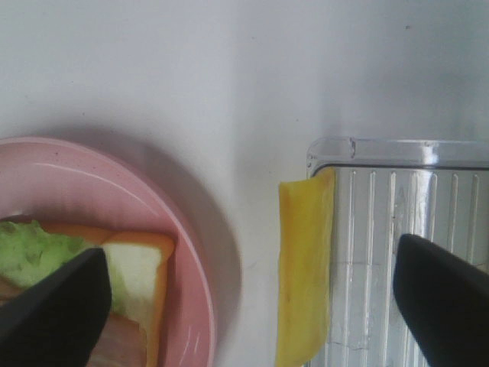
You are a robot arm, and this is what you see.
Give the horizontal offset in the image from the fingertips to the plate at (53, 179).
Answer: Left 4.5 inches
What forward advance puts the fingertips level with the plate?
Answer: About 4.7 inches
